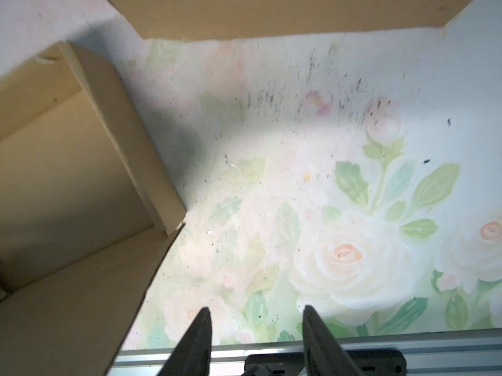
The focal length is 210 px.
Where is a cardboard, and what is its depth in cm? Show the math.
Location: (187, 20)
Opposite edges: (128, 20), (449, 20)
Apparent size = 449 - 128 = 321 px
Physical size ≈ 27.4 cm
Distance = focal length * physical size / apparent size = 210 * 27.4 / 321 = 17.9 cm
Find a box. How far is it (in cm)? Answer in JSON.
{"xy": [64, 199], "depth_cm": 25.0}
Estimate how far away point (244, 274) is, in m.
0.26
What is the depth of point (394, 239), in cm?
23.5
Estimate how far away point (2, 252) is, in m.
0.27
